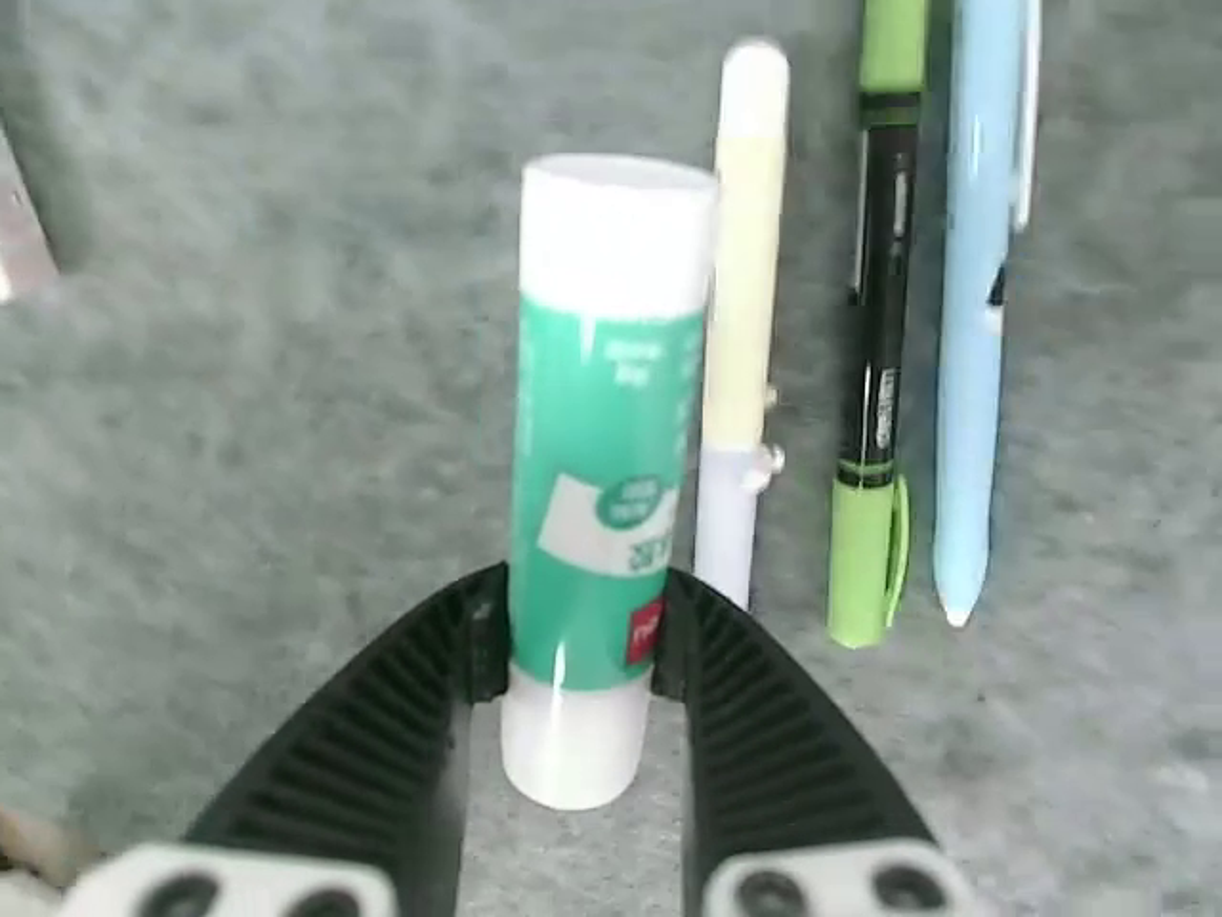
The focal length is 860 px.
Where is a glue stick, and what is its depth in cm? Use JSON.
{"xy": [617, 228], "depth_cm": 9.2}
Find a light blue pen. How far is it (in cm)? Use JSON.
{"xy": [995, 77], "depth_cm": 14.6}
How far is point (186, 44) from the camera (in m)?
0.153
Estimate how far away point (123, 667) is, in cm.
20.5
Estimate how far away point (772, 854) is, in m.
0.081
